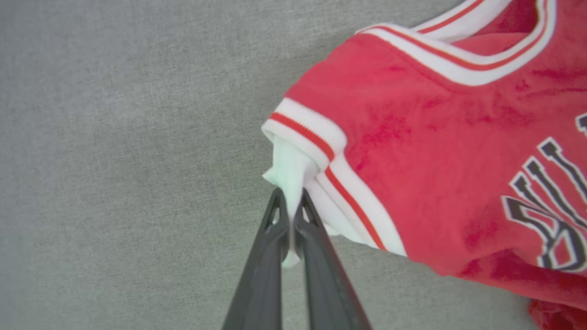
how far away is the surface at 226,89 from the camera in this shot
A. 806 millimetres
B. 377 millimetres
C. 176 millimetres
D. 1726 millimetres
C
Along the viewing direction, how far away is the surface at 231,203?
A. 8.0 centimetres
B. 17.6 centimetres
B
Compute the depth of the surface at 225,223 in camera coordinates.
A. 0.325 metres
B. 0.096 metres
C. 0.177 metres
C
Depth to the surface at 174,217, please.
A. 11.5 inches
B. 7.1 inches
B
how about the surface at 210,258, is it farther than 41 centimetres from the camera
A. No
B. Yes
A
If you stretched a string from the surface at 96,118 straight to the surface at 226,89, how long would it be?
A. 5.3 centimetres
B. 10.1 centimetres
B
